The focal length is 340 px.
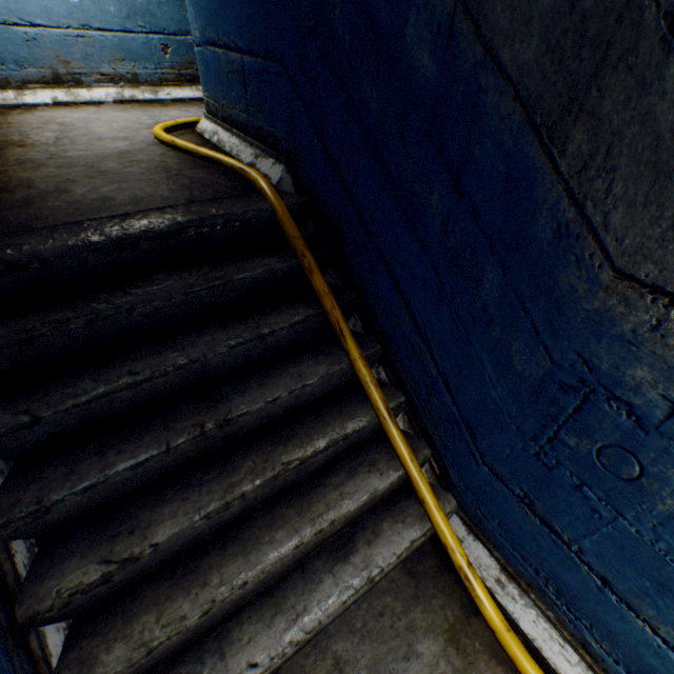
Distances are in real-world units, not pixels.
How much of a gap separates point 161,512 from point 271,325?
0.90m

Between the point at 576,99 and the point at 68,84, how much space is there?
4.93 metres

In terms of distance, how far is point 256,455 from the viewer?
1.54 meters

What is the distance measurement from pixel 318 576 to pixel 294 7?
2530mm

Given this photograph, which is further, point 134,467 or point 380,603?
point 380,603

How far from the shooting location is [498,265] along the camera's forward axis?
111cm

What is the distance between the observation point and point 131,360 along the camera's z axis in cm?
145

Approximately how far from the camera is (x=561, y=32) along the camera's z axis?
77 centimetres

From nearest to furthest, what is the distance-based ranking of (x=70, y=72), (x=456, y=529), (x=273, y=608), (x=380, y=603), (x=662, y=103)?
1. (x=662, y=103)
2. (x=273, y=608)
3. (x=380, y=603)
4. (x=456, y=529)
5. (x=70, y=72)

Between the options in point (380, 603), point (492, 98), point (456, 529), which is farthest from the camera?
point (456, 529)

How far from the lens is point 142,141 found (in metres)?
2.76

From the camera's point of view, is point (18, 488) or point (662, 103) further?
point (18, 488)

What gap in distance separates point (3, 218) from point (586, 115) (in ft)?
7.74

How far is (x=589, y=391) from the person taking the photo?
1005 mm

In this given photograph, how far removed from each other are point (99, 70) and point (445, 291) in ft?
15.4

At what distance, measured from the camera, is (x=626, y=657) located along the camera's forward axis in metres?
1.23

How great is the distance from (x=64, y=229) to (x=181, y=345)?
0.76m

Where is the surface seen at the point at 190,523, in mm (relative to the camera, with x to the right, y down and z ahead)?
(-582, 740, 1334)

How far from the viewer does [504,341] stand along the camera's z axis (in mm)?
1188

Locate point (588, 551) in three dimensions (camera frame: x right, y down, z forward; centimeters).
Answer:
(90, 77, 121)

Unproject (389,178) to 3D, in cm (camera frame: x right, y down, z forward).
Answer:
(21, -65, 138)

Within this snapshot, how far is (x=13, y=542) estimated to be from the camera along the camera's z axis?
3.86 feet

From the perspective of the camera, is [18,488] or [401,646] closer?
[18,488]
